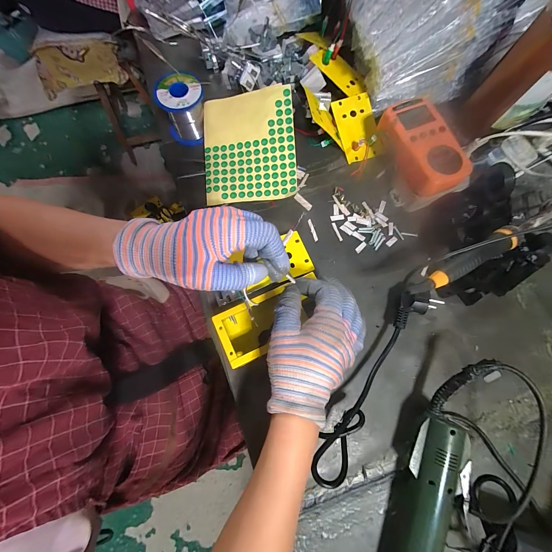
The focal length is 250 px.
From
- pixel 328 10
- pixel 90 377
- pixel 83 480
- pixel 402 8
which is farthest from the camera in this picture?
pixel 328 10

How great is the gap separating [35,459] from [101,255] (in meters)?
0.15

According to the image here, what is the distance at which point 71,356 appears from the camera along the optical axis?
21.8 cm

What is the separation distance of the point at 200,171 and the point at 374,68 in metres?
0.28

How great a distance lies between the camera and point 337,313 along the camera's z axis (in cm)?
22.1

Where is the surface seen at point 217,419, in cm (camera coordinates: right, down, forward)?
(-9.8, 23.9, 41.4)

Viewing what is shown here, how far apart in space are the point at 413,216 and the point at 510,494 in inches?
12.63

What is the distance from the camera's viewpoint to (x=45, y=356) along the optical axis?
0.19 meters

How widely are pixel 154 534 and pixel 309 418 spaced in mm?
1181

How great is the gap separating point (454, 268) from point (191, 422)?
39.0cm

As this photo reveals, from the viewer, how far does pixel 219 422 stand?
415 mm

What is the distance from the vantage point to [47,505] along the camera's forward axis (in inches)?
6.65

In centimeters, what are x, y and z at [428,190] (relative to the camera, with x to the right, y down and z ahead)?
(18.9, -10.7, 30.9)

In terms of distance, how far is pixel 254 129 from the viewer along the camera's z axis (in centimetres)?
35.1

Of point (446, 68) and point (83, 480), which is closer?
point (83, 480)

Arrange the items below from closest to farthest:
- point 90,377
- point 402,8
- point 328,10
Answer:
point 90,377 < point 402,8 < point 328,10

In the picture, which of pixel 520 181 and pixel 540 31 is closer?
pixel 540 31

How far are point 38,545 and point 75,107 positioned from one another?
6.413 ft

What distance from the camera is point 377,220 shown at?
0.35 meters

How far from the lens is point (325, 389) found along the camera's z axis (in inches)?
8.15

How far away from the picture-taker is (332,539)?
26.8cm

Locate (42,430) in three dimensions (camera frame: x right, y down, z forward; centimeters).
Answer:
(-17.0, 11.3, 18.2)

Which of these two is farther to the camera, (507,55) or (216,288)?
(507,55)
